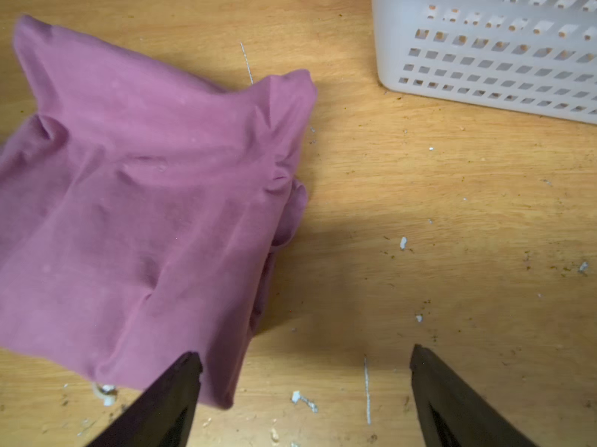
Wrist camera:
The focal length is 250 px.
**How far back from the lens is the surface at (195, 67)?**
23.0 centimeters

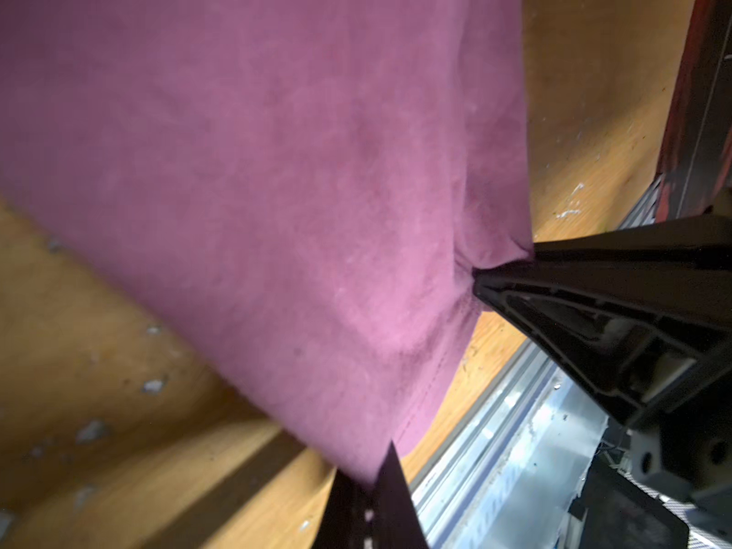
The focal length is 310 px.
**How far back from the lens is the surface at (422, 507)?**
16.8 centimeters

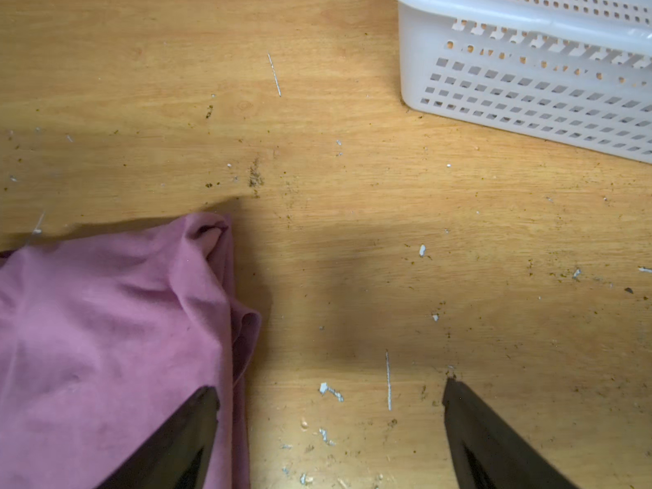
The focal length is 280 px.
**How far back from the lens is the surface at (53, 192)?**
21.5 centimeters

